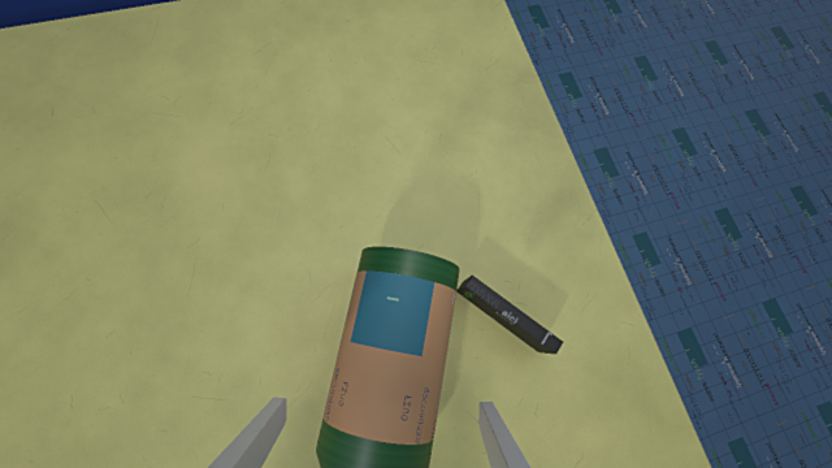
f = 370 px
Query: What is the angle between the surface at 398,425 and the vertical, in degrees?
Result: 74
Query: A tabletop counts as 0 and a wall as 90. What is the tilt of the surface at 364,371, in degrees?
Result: 25
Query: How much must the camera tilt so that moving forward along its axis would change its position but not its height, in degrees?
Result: 74
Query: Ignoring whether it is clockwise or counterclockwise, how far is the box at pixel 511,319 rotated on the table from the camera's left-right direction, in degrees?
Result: 36
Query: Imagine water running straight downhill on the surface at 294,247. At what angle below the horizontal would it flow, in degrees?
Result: 0
